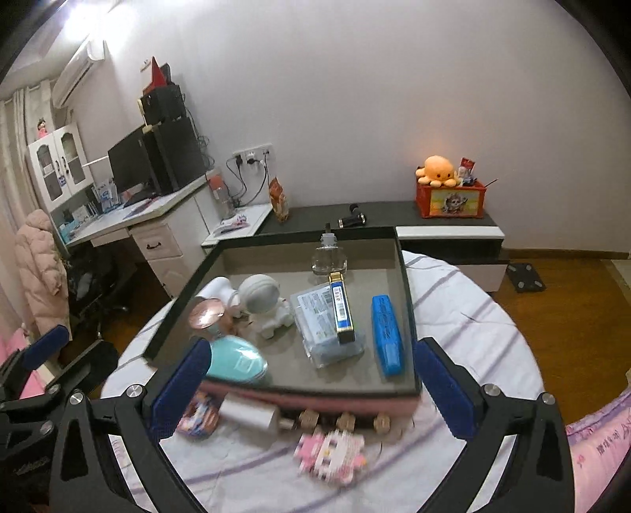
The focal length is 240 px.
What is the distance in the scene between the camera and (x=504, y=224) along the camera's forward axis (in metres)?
1.130

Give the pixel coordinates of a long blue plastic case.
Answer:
[387,336]

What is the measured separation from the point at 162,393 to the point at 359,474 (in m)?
0.174

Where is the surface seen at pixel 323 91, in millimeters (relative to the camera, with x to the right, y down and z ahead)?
(63, -863, 943)

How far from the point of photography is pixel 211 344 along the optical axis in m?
0.235

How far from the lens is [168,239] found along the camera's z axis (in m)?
0.987

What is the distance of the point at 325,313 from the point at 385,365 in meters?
0.081

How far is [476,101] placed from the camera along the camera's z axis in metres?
0.775

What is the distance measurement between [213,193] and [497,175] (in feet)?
5.262

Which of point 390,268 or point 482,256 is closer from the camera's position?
point 390,268

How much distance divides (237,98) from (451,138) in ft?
3.699

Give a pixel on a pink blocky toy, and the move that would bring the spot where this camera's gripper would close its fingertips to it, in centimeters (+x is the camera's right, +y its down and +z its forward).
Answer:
(331, 454), offset (1.5, 10.4, 1.8)

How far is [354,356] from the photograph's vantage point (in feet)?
0.778

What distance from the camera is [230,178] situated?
131.0 cm

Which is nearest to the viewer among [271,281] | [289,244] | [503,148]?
[271,281]

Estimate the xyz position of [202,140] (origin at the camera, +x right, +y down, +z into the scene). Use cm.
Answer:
(-64.3, -76.7, 118.7)

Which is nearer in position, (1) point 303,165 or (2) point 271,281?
(2) point 271,281

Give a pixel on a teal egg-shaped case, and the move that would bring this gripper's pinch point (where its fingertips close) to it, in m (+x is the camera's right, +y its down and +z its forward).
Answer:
[237, 361], offset (-0.073, 0.052, 0.089)

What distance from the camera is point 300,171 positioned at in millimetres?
1235

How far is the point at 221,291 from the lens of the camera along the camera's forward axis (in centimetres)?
29.2
